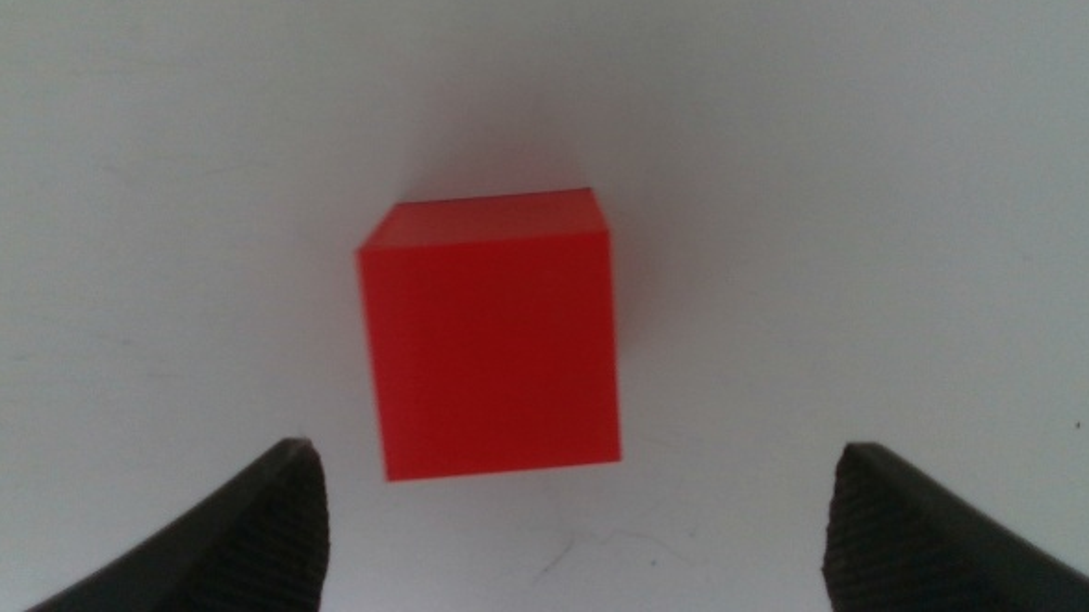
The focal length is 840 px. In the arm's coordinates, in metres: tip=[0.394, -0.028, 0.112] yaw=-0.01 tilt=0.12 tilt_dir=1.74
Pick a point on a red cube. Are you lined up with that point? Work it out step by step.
Red cube: at (490, 336)
Spot straight below the gripper: (572, 383)
Error right in the picture ≈ -0.016 m
Error up in the picture ≈ 0.010 m
Picture right, in the arm's axes = (cos(yaw), sin(yaw)) = (cos(-0.01), sin(-0.01)) = (1.000, -0.010)
Picture up, in the arm's axes = (-sin(yaw), cos(yaw)) = (0.010, 1.000)
Move = error right * picture right + error up * picture up = -0.016 * (1.000, -0.010) + 0.010 * (0.010, 1.000) = (-0.016, 0.010) m
Goal = tip + move = (0.394, -0.028) + (-0.016, 0.010) = (0.378, -0.018) m
Length of the move = sqrt((-0.016)^2 + 0.010^2) = 0.019 m
Lined up (within 0.02 m)? 0.019 < 0.02, so yes
